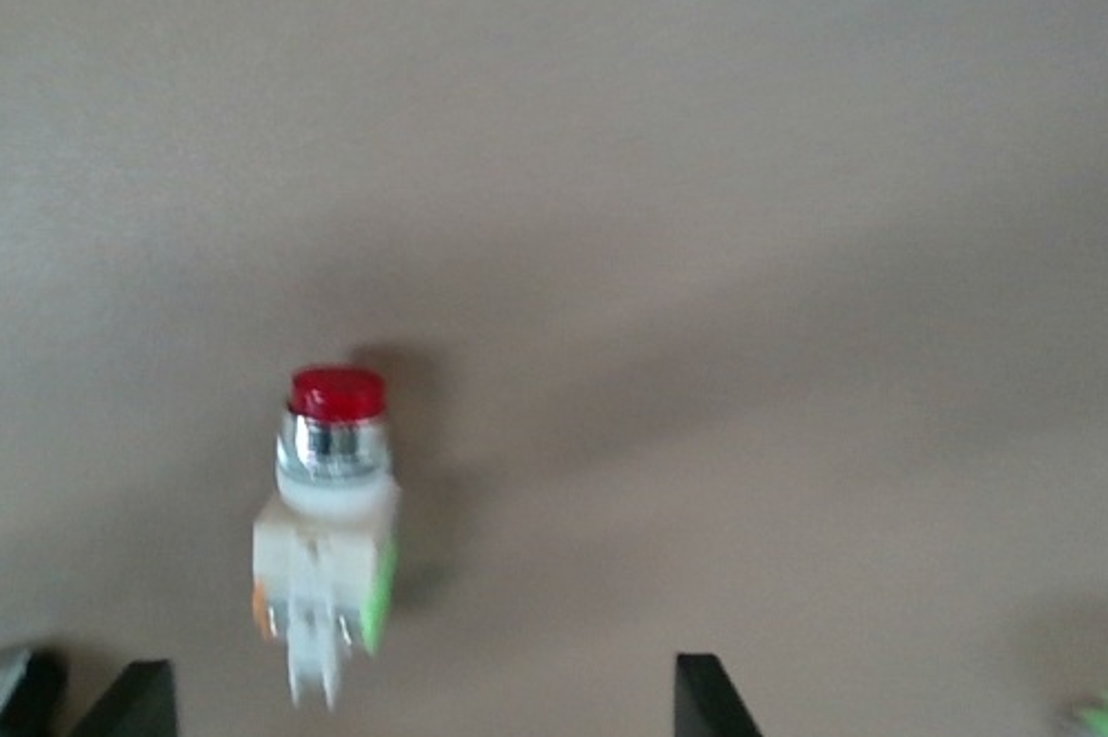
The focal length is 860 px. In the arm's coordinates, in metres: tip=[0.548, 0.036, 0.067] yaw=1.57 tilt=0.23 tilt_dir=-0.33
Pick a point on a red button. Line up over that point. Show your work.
Red button: at (331, 502)
Spot straight below the gripper: (467, 494)
Error right in the picture ≈ -0.030 m
Error up in the picture ≈ 0.012 m
Picture right, in the arm's axes = (cos(yaw), sin(yaw)) = (cos(1.57), sin(1.57)) = (0.001, 1.000)
Picture up, in the arm's axes = (-sin(yaw), cos(yaw)) = (-1.000, 0.001)
Move = error right × picture right + error up × picture up = -0.030 × (0.001, 1.000) + 0.012 × (-1.000, 0.001) = (-0.012, -0.030) m
New position = tip + move = (0.548, 0.036) + (-0.012, -0.030) = (0.536, 0.006) m
Length of the move = √((-0.012)² + (-0.030)²) = 0.032 m
Already lined up (within 0.02 m)? 0.032 ≥ 0.02, so no
